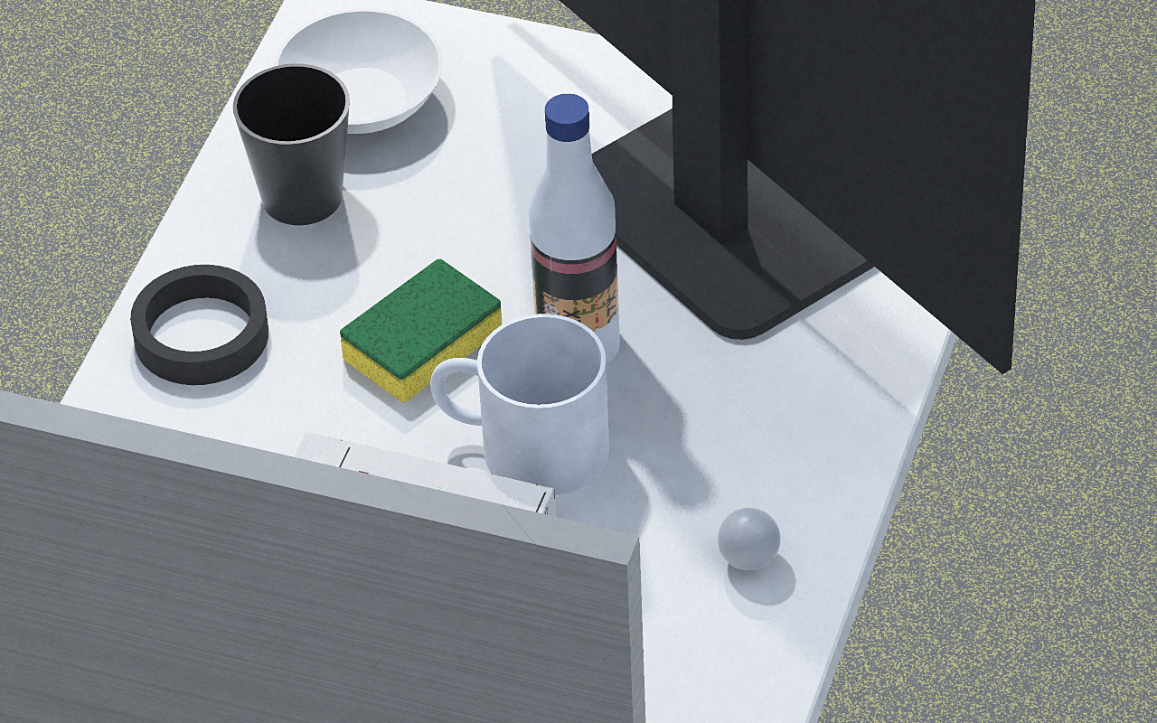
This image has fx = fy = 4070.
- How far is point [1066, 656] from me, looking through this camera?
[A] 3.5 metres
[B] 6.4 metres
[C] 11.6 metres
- [A] 3.5 metres
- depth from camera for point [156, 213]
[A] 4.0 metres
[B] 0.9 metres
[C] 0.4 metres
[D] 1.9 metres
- [A] 4.0 metres
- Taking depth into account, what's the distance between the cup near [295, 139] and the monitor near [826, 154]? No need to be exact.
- 0.4 metres
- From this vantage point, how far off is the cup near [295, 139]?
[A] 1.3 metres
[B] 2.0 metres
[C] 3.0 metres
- [C] 3.0 metres
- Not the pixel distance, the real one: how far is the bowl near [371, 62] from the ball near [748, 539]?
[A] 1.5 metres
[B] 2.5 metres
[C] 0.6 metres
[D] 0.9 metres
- [C] 0.6 metres
